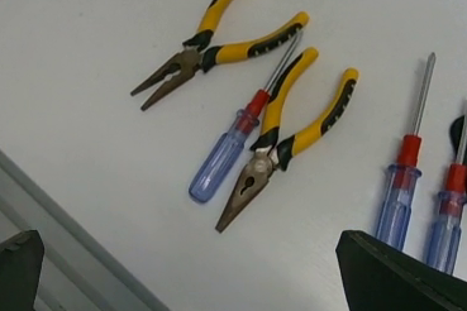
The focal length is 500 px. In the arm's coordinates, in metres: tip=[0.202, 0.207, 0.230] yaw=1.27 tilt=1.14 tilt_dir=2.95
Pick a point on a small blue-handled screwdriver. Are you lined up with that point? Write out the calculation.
Small blue-handled screwdriver: pixel (229, 147)
Where the gripper would land if lowered straight down: (266, 282)
Gap right in the picture ≈ -0.023 m
Gap up in the picture ≈ 0.104 m
Picture right, in the arm's axes = (cos(yaw), sin(yaw)) = (cos(1.27), sin(1.27)) = (0.296, 0.955)
Picture up, in the arm's axes = (-sin(yaw), cos(yaw)) = (-0.955, 0.296)
Move = gap right × picture right + gap up × picture up = -0.023 × (0.296, 0.955) + 0.104 × (-0.955, 0.296) = (-0.106, 0.009) m
Goal = tip + move = (0.202, 0.207) + (-0.106, 0.009) = (0.096, 0.216) m
Distance to move = √((-0.106)² + 0.009²) = 0.106 m
Lined up (within 0.02 m)? 0.106 ≥ 0.02, so no
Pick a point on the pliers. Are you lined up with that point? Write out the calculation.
Pliers: pixel (198, 56)
Where the gripper would land if lowered straight down: (266, 282)
Gap right in the picture ≈ -0.048 m
Gap up in the picture ≈ 0.187 m
Picture right, in the arm's axes = (cos(yaw), sin(yaw)) = (cos(1.27), sin(1.27)) = (0.296, 0.955)
Picture up, in the arm's axes = (-sin(yaw), cos(yaw)) = (-0.955, 0.296)
Move = gap right × picture right + gap up × picture up = -0.048 × (0.296, 0.955) + 0.187 × (-0.955, 0.296) = (-0.193, 0.010) m
Goal = tip + move = (0.202, 0.207) + (-0.193, 0.010) = (0.009, 0.217) m
Distance to move = √((-0.193)² + 0.010²) = 0.193 m
Lined up (within 0.02 m)? 0.193 ≥ 0.02, so no
